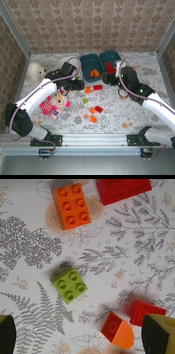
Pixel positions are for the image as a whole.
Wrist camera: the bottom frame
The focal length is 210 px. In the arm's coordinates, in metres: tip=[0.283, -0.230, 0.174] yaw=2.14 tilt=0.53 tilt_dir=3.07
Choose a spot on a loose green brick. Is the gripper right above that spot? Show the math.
Loose green brick: at (69, 285)
Going straight down, the gripper lands at: (33, 274)
Offset right in the picture: about 0.039 m
Offset up in the picture: about -0.012 m
Picture right, in the arm's axes = (cos(yaw), sin(yaw)) = (cos(2.14), sin(2.14)) = (-0.539, 0.842)
Picture up, in the arm's axes = (-sin(yaw), cos(yaw)) = (-0.842, -0.539)
Move = offset right * picture right + offset up * picture up = 0.039 * (-0.539, 0.842) + (-0.012) * (-0.842, -0.539) = (-0.011, 0.039) m
Target = tip + move = (0.283, -0.230) + (-0.011, 0.039) = (0.272, -0.191) m
Distance to move = sqrt((-0.011)^2 + 0.039^2) = 0.041 m
Lined up (within 0.02 m)? 0.041 >= 0.02, so no
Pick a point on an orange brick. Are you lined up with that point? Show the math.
Orange brick: at (71, 206)
Going straight down, the gripper lands at: (33, 274)
Offset right in the picture: about 0.040 m
Offset up in the picture: about 0.079 m
Picture right, in the arm's axes = (cos(yaw), sin(yaw)) = (cos(2.14), sin(2.14)) = (-0.539, 0.842)
Picture up, in the arm's axes = (-sin(yaw), cos(yaw)) = (-0.842, -0.539)
Move = offset right * picture right + offset up * picture up = 0.040 * (-0.539, 0.842) + 0.079 * (-0.842, -0.539) = (-0.088, -0.009) m
Target = tip + move = (0.283, -0.230) + (-0.088, -0.009) = (0.195, -0.239) m
Distance to move = sqrt((-0.088)^2 + (-0.009)^2) = 0.088 m
Lined up (within 0.02 m)? 0.088 >= 0.02, so no
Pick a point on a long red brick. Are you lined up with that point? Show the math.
Long red brick: at (123, 184)
Going straight down, the gripper lands at: (33, 274)
Offset right in the picture: about 0.107 m
Offset up in the picture: about 0.107 m
Picture right, in the arm's axes = (cos(yaw), sin(yaw)) = (cos(2.14), sin(2.14)) = (-0.539, 0.842)
Picture up, in the arm's axes = (-sin(yaw), cos(yaw)) = (-0.842, -0.539)
Move = offset right * picture right + offset up * picture up = 0.107 * (-0.539, 0.842) + 0.107 * (-0.842, -0.539) = (-0.148, 0.032) m
Target = tip + move = (0.283, -0.230) + (-0.148, 0.032) = (0.135, -0.198) m
Distance to move = sqrt((-0.148)^2 + 0.032^2) = 0.151 m
Lined up (within 0.02 m)? 0.151 >= 0.02, so no
